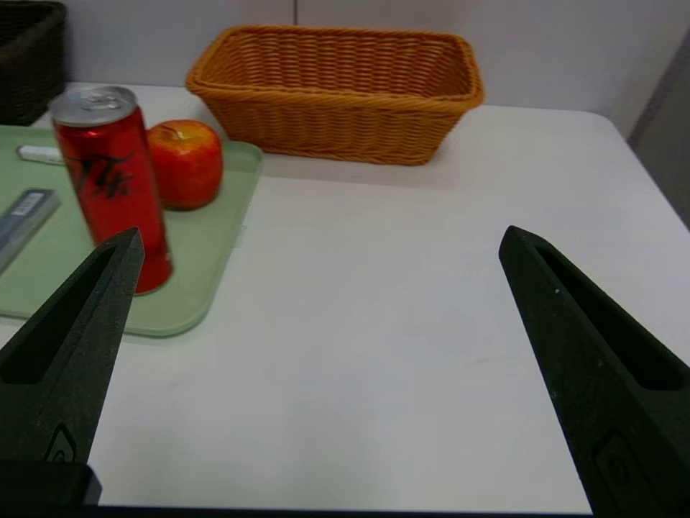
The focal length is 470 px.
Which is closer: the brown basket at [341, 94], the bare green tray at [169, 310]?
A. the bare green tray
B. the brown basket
A.

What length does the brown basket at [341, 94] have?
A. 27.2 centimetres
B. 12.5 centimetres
A.

